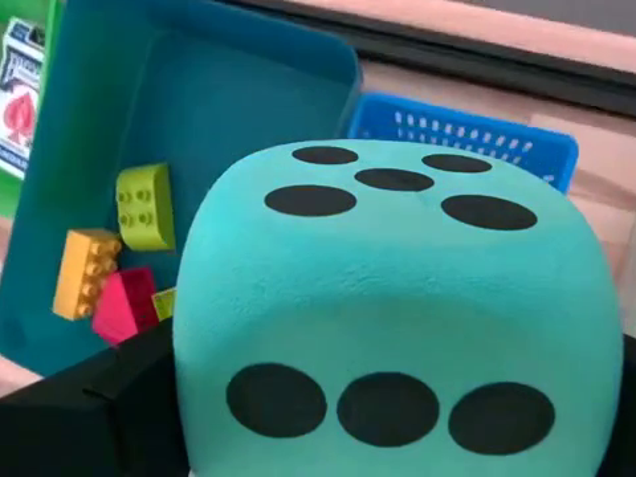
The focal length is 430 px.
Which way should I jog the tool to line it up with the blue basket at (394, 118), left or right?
Right.
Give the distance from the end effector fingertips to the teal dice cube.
Around 1.9 in.
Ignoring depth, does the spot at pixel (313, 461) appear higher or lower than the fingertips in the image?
Lower.
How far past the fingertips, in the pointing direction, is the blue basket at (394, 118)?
Around 6.1 in.
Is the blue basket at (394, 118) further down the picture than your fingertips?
No.
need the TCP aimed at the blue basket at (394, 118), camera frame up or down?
Up.
